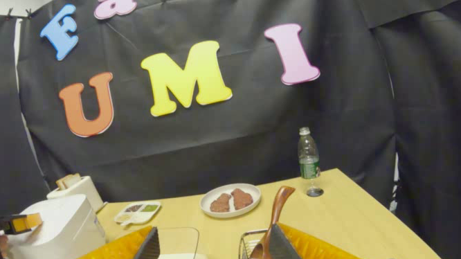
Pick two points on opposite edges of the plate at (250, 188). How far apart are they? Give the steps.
Real size ≈ 19.3 cm
Edge pixels: (200, 208), (260, 193)
Size in pixels = sqrt((260 - 200)^2 + (208 - 193)^2) = 62 px
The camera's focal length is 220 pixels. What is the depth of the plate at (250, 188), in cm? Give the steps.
Depth = focal length * real size / size in pixels = 220 * 19.3 / 62 = 68.5 cm
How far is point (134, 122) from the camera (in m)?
0.899
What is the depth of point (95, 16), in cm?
82.3
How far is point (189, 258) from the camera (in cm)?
40.6
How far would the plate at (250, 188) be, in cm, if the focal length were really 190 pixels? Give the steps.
Depth = focal length * real size / size in pixels = 190 * 19.3 / 62 = 59.1 cm
